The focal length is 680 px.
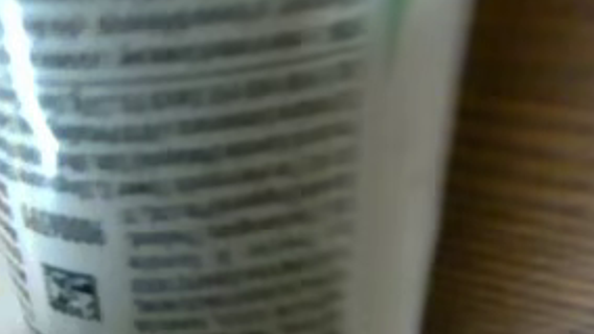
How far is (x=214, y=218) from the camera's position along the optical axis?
6.1 cm

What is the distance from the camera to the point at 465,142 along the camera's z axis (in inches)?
3.19

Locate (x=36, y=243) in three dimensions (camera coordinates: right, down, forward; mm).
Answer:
(-25, 7, 62)

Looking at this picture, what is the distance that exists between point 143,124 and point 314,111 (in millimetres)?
15

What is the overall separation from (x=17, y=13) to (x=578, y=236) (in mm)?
64

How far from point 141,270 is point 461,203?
0.040 metres

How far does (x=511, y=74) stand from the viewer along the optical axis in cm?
7.7

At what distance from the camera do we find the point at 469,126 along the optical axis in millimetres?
80

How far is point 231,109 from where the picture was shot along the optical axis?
57mm

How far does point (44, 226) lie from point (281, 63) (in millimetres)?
26

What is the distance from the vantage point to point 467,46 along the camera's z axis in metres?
0.077

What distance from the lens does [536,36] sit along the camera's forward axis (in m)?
0.075

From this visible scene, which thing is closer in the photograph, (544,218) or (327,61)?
(327,61)

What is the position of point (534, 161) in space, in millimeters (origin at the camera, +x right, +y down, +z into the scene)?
(25, 0, 80)

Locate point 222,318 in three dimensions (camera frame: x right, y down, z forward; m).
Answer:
(-0.007, 0.015, 0.065)

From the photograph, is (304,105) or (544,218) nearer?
(304,105)

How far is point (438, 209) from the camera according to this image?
0.083 meters

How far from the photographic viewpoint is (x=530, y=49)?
76 mm
